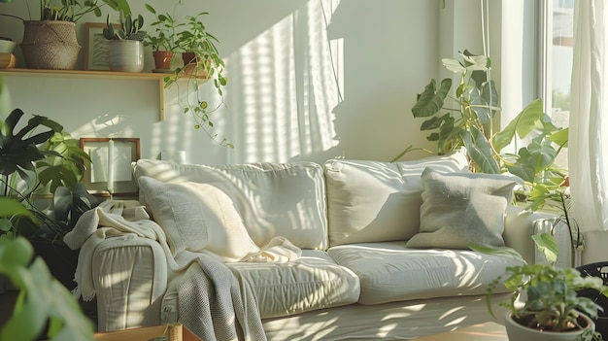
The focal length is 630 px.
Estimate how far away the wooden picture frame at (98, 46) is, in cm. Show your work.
Opposite edges: (97, 22), (97, 70)
Physical size ≈ 26.5 cm
Size in pixels = 70 − 22 = 48 px
Distance = focal length × physical size / size in pixels = 630 × 26.5 / 48 = 347.8 cm
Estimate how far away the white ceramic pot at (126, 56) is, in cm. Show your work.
Opposite edges: (108, 55), (144, 55)
Physical size ≈ 19.2 cm
Size in pixels = 144 − 108 = 36 px
Distance = focal length × physical size / size in pixels = 630 × 19.2 / 36 = 336.0 cm
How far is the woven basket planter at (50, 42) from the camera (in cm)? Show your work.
Opposite edges: (19, 45), (80, 46)
Physical size ≈ 31.3 cm
Size in pixels = √((80 − 19)² + (46 − 45)²) = 61 px
Distance = focal length × physical size / size in pixels = 630 × 31.3 / 61 = 323.3 cm
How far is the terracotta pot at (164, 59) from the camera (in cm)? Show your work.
Opposite edges: (152, 55), (173, 55)
Physical size ≈ 11.8 cm
Size in pixels = 173 − 152 = 21 px
Distance = focal length × physical size / size in pixels = 630 × 11.8 / 21 = 354.0 cm
